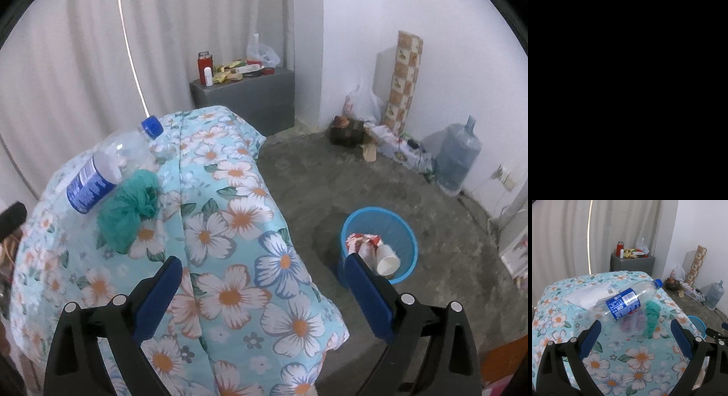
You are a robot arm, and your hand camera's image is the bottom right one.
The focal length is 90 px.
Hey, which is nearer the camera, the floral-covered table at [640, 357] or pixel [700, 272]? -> Looks like the floral-covered table at [640, 357].
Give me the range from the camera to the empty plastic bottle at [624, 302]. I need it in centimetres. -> It's roughly 22.7 centimetres from the lens.
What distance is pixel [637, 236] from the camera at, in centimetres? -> It's about 118.0 centimetres away.
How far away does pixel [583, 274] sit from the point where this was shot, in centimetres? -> Pixel [583, 274] sits about 101.6 centimetres away.
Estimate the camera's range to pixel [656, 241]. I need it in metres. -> It's roughly 1.211 metres from the lens.
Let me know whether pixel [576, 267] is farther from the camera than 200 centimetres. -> No.
